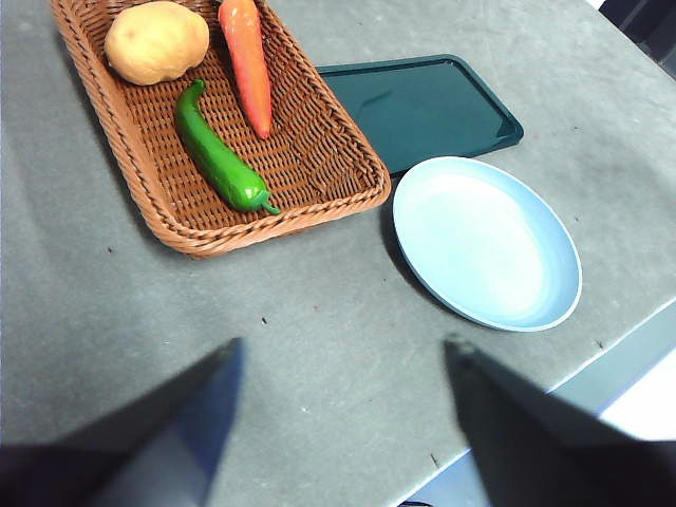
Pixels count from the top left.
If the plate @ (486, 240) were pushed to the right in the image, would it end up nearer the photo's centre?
no
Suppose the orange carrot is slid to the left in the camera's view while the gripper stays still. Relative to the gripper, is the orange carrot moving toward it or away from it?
away from it
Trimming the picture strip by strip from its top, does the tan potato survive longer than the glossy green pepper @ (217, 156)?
no
